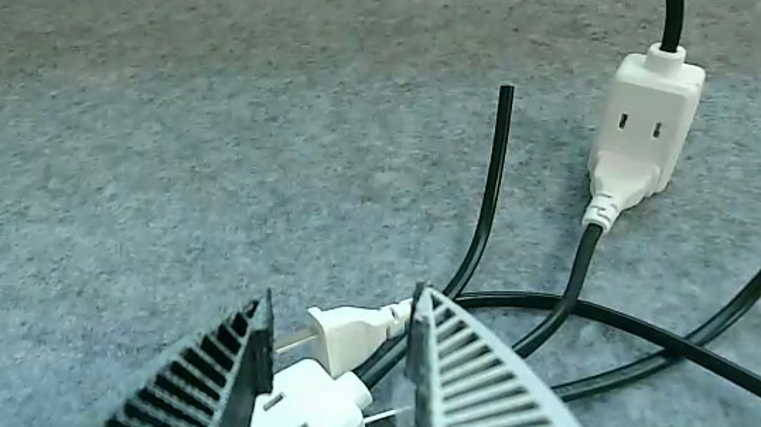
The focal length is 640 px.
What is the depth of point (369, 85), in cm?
33.3
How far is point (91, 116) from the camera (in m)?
0.340
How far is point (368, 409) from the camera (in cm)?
20.1
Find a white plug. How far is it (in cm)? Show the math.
Pixel: (655, 94)
Edges: (615, 221), (668, 52)
Size in the image = sqrt((668 - 615)^2 + (221 - 52)^2) = 177 px
Physical size: about 6.2 cm
Depth = focal length * physical size / size in the image = 640 * 6.2 / 177 = 22.4 cm
